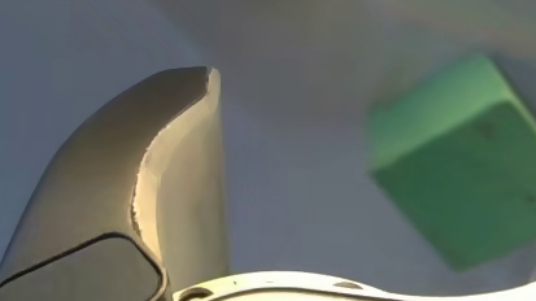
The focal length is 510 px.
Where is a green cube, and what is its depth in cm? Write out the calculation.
Pixel: (465, 160)
Opposite edges: (413, 92), (523, 243)
Size in pixels = √((523 − 413)² + (243 − 92)²) = 187 px
Real size ≈ 5.4 cm
Distance = focal length × real size ÷ size in pixels = 510 × 5.4 ÷ 187 = 14.7 cm
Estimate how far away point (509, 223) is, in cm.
14.6
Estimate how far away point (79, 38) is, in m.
0.193
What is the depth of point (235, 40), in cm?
17.6
